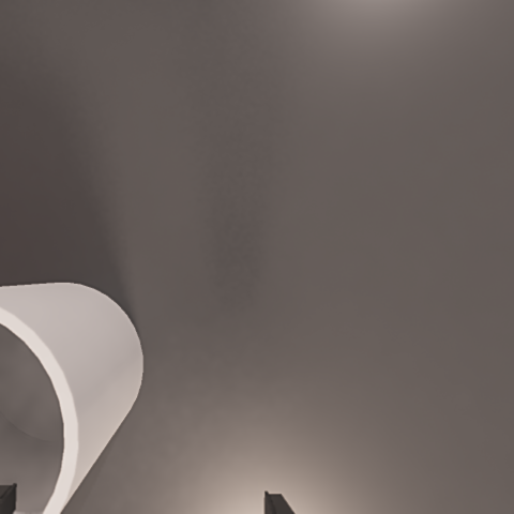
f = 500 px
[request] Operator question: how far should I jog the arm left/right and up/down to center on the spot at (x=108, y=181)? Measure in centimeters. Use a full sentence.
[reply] To center the spot at (x=108, y=181) on the tool axis, the gripper moves 1.9 cm left and 9.4 cm up.
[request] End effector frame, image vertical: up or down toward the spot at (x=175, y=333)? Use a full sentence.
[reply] In image space, the end effector points at the spot at (x=175, y=333) after moving up.
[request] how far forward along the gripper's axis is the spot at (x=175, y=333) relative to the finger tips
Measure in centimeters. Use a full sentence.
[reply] To be level with the spot at (x=175, y=333), the gripper must still advance 6.7 cm.
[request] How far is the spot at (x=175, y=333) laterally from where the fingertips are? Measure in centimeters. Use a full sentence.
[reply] Lining my fingers up with the spot at (x=175, y=333) takes a sideways move of 0.7 cm right.
